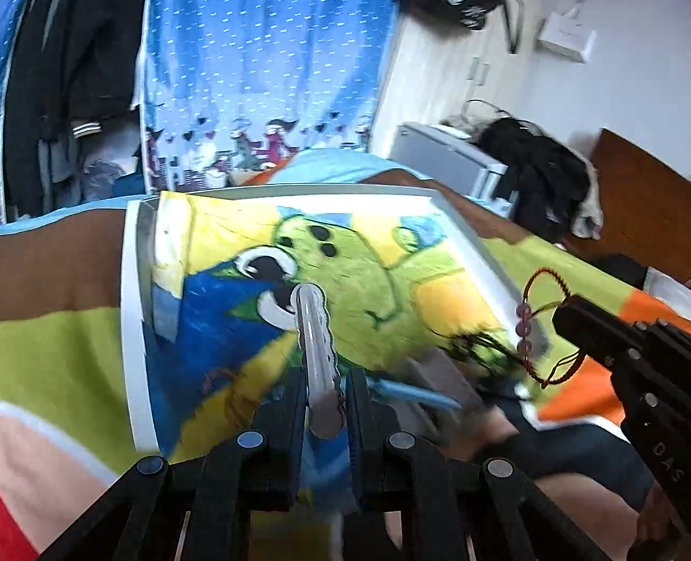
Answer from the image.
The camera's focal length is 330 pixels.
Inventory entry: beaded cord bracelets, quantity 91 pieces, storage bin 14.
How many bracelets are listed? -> 91 pieces
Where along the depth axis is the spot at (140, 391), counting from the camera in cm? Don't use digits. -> Sixteen centimetres.
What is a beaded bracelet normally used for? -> It is worn around the wrist as jewelry.
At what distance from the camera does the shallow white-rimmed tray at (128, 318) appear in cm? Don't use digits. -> Nineteen centimetres.
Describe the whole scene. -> A black gripper holds a slim, pale, scalloped-edged object over a white-rimmed tray with a green cartoon creature on its colorful base. The tray rests on boldly patterned bedding, and another black robotic part at the right has a beaded cord bracelet hanging from it. Behind are a blue patterned curtain, hanging dark clothes and pale cabinets.
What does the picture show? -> A black gripper holding a slim, pale object above a tray of assorted items in a bedroom-like space.
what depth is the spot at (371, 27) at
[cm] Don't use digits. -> Sixty-eight centimetres.
